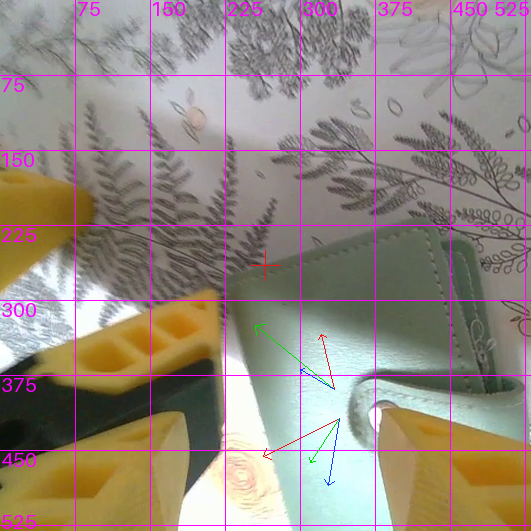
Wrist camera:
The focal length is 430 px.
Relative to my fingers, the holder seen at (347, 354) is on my right.
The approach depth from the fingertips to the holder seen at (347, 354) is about 1.2 inches.
